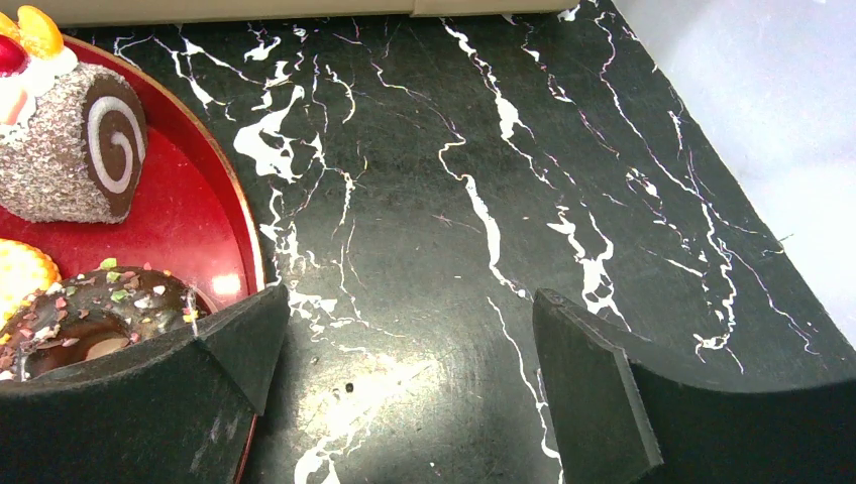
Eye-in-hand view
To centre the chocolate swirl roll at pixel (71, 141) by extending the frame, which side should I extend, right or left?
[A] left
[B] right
[A]

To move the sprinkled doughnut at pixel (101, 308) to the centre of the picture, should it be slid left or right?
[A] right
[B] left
[A]

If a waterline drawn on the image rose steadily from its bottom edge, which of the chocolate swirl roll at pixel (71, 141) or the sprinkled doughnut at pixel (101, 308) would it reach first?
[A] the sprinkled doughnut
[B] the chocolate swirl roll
[A]

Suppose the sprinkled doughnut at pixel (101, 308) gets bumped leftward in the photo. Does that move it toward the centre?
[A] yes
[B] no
[B]

